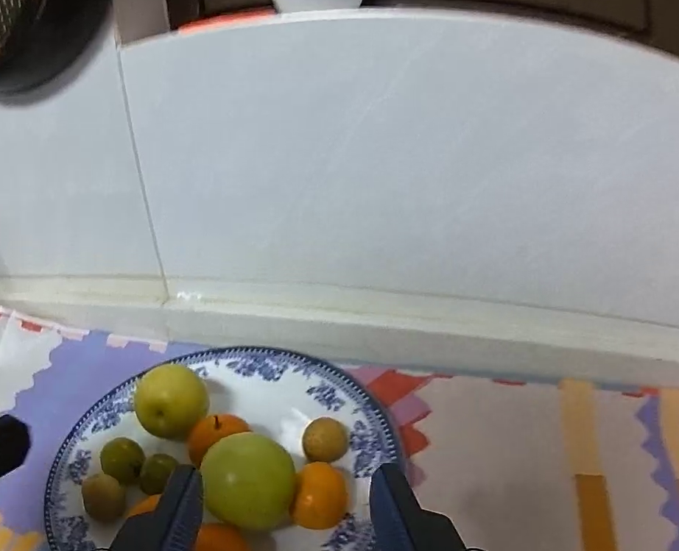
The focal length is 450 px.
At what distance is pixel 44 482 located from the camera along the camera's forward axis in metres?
0.230

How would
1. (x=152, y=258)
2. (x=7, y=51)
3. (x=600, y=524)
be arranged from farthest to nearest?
(x=152, y=258) > (x=7, y=51) > (x=600, y=524)

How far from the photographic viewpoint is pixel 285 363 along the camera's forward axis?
323 millimetres

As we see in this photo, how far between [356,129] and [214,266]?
5.84 inches

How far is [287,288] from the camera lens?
1.085 ft

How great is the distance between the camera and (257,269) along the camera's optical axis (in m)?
0.328

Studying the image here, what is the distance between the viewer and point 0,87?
264 millimetres

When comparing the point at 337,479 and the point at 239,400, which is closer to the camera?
the point at 337,479

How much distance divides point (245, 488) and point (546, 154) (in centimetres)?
24.9

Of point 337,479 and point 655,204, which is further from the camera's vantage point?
point 655,204

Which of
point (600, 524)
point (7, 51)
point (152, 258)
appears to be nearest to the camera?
point (600, 524)

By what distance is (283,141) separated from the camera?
27.8cm

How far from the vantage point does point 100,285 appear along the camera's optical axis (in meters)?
0.362

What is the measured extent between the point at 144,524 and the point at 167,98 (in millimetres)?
273

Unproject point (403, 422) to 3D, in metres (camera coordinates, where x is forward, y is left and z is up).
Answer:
(0.285, -0.043, -0.095)

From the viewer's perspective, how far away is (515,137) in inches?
9.80

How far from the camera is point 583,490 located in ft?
0.744

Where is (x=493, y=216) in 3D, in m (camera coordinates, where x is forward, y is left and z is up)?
(0.275, -0.098, 0.039)

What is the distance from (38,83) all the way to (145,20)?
0.309 ft

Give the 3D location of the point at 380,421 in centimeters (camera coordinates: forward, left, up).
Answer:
(26.8, -2.6, -8.9)

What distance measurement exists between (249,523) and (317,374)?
13.6 centimetres

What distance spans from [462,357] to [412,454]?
8.2 cm

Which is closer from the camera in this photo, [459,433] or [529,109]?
[529,109]
